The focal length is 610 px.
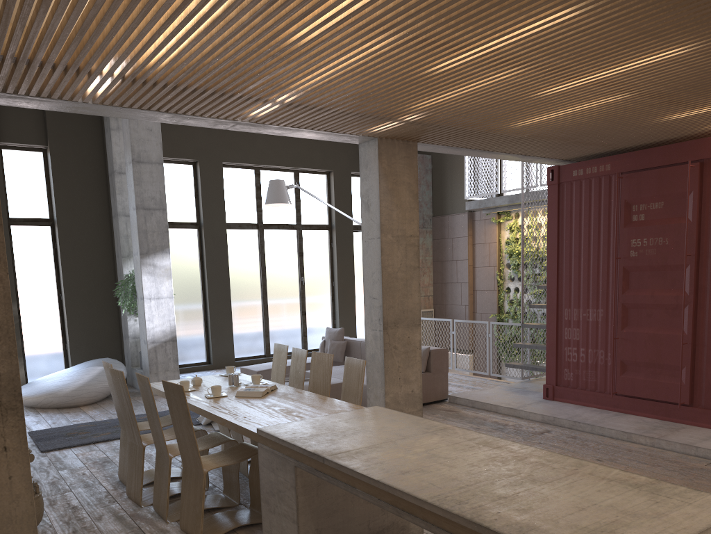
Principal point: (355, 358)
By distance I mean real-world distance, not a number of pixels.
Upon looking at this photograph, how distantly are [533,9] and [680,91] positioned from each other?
2380 millimetres

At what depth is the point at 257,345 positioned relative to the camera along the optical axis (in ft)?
44.6

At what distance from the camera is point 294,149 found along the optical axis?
44.1 ft

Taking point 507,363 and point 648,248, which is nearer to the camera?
point 648,248

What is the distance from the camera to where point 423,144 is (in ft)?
21.5

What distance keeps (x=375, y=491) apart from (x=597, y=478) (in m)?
1.06

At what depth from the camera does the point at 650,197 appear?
6890 mm

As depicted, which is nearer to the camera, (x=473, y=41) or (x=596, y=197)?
(x=473, y=41)

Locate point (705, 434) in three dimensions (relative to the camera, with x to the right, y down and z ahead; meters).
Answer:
(3.69, 0.80, 6.42)

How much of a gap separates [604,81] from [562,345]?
4192mm

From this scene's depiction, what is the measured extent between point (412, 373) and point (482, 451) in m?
3.32

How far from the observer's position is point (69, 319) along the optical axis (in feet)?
35.7

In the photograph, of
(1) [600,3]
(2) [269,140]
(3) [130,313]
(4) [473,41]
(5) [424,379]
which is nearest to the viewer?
(1) [600,3]

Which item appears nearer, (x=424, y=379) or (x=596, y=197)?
(x=596, y=197)

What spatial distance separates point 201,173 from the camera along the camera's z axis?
40.4ft

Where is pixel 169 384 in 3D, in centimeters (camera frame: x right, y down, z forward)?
(-134, 19, 441)

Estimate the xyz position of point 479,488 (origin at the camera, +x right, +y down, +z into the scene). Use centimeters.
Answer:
(57, 60, 282)

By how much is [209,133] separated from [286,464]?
10.3 metres

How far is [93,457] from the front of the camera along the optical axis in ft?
22.1

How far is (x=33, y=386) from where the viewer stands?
966 centimetres

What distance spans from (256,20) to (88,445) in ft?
18.2

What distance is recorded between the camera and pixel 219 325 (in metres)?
12.8

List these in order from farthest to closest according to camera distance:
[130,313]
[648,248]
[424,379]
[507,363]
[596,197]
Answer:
[130,313]
[507,363]
[424,379]
[596,197]
[648,248]
